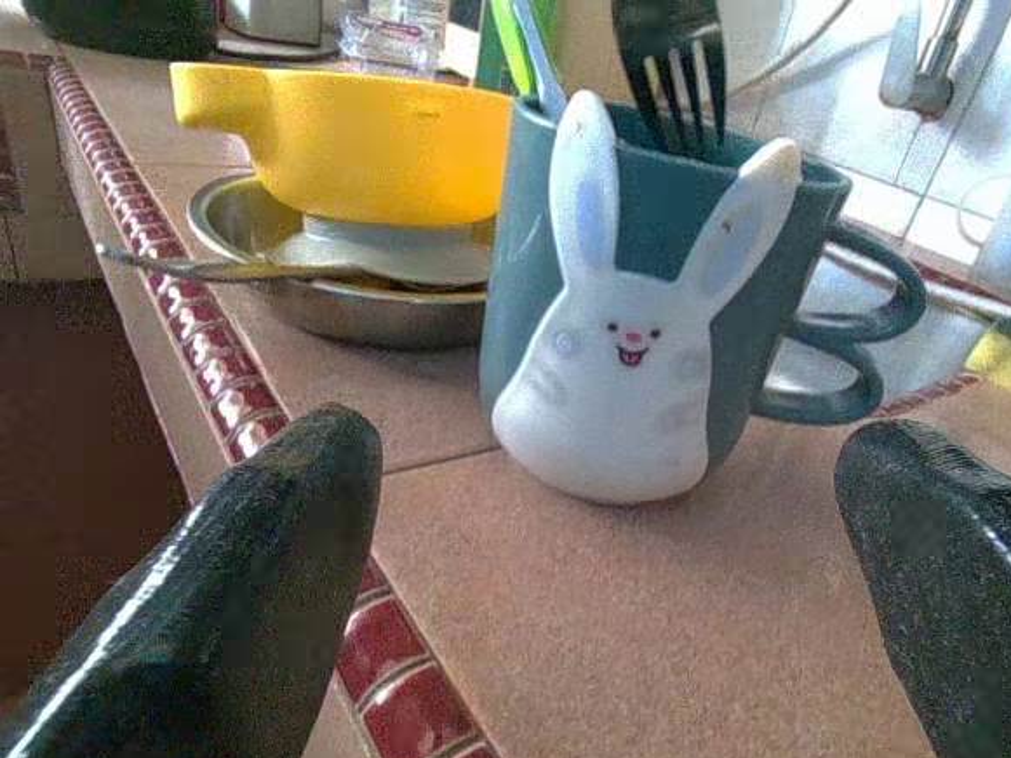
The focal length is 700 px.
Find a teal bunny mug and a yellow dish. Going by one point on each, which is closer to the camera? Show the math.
Teal bunny mug: pixel (623, 235), depth: about 14.3 cm
Yellow dish: pixel (361, 148), depth: about 23.1 cm
Depths: 14.3 < 23.1
Closer to the camera: teal bunny mug
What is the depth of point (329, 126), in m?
0.228
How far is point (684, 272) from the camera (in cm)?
14.7
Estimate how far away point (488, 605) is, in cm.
15.6
